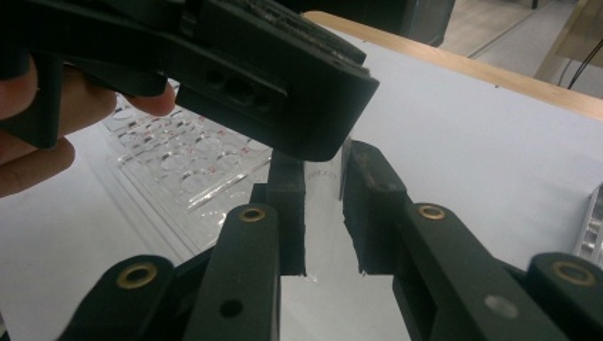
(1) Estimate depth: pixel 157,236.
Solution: Roughly 22.9 cm.
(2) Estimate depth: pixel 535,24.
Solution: Roughly 242.5 cm.
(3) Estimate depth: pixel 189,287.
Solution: Roughly 6.1 cm.
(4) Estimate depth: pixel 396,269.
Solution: Roughly 7.9 cm.
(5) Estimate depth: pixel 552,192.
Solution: Roughly 26.1 cm.
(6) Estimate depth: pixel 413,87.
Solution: Roughly 38.1 cm.
